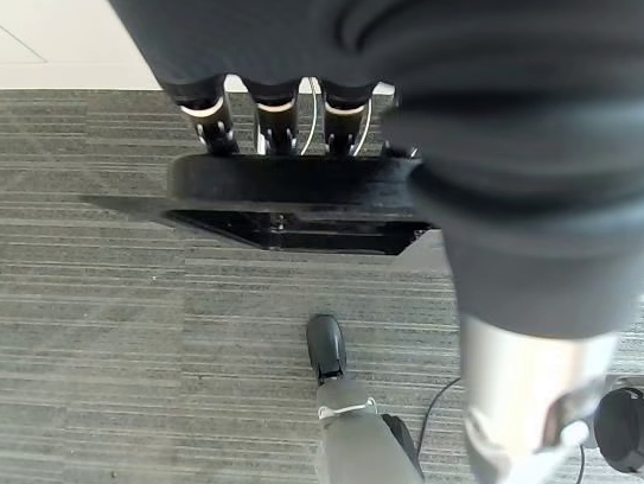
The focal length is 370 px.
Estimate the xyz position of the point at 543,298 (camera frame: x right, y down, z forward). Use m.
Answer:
(0.041, 0.011, 0.066)

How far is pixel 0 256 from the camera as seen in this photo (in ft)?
2.399

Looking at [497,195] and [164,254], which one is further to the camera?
[164,254]

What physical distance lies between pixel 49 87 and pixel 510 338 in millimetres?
928

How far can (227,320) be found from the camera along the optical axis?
696 mm

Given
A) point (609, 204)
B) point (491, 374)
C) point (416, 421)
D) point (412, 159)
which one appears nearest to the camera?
point (609, 204)

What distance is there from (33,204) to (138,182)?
0.209m

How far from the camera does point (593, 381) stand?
87 mm

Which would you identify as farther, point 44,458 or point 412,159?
point 44,458

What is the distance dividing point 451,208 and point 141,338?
76.3 centimetres

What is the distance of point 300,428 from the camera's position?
67.2 cm

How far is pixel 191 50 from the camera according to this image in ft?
0.257

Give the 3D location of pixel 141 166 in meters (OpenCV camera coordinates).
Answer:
(-0.344, -0.142, 0.727)

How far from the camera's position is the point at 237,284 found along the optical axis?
0.700 meters

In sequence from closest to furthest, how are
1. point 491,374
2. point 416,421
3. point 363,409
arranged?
point 491,374 → point 363,409 → point 416,421

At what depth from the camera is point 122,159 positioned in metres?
0.730

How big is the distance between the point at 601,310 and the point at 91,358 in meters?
0.836

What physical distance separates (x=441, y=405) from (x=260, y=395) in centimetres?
34.2

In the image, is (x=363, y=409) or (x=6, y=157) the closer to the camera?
(x=363, y=409)

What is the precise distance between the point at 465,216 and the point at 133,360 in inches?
30.77

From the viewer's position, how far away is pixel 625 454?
0.301 metres

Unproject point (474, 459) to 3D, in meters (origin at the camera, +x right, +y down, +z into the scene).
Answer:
(0.050, 0.071, 0.114)

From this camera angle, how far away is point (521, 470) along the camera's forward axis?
10.5 centimetres
